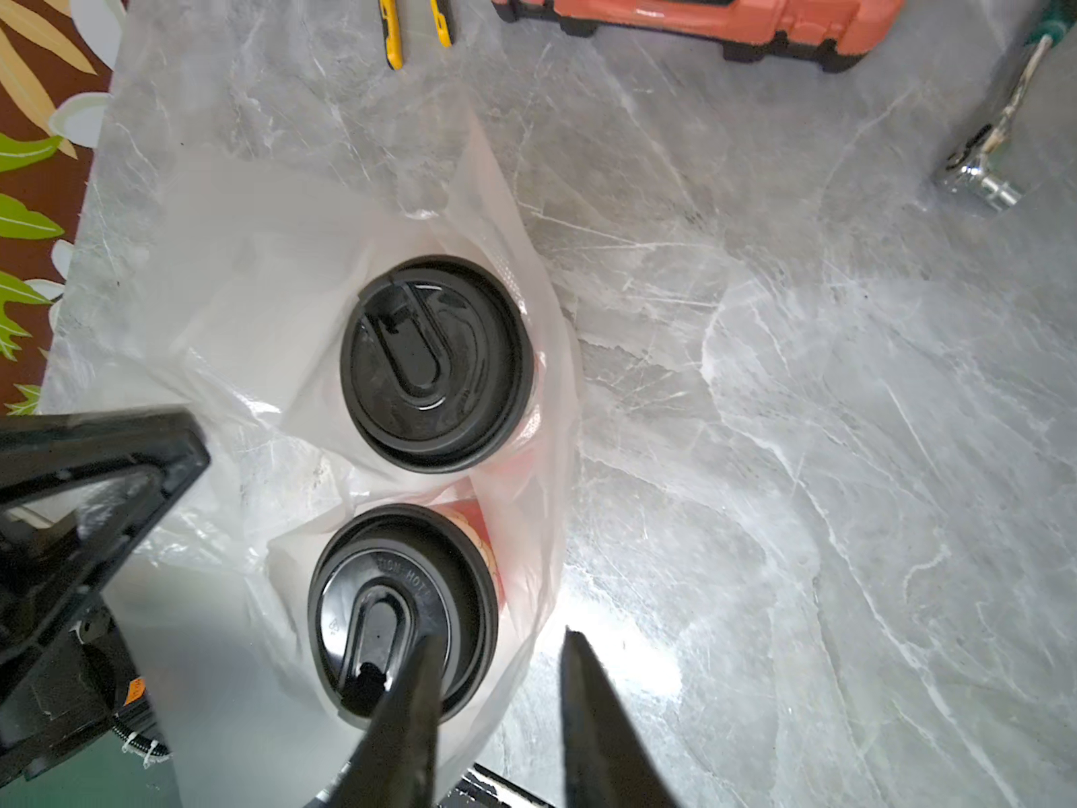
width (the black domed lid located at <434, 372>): 3.3 in
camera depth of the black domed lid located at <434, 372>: 7.3 in
